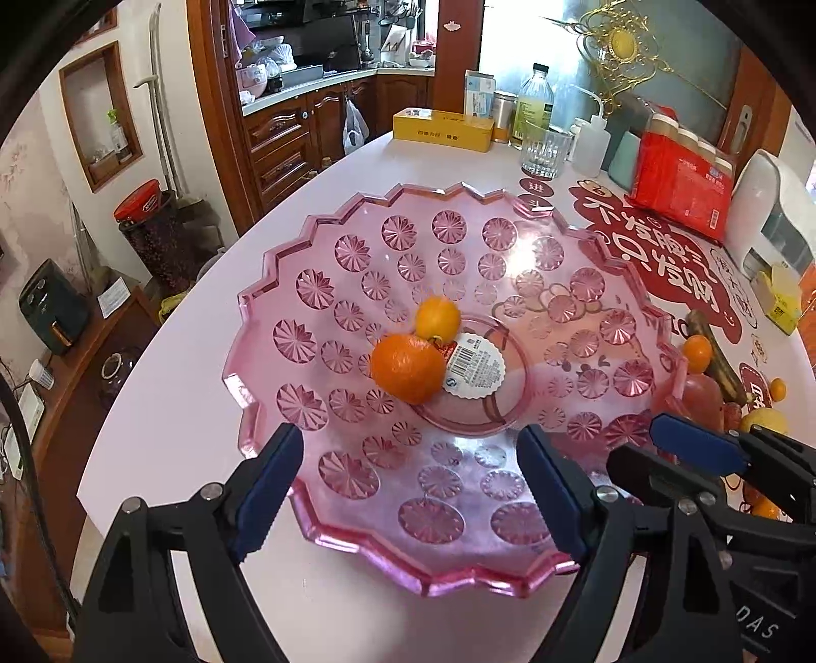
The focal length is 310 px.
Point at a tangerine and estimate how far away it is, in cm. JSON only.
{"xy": [406, 364], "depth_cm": 17.2}
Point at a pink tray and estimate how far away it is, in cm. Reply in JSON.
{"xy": [423, 491], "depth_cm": 14.1}
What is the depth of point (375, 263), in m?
0.231
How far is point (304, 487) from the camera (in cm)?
11.0
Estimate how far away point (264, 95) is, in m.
0.901
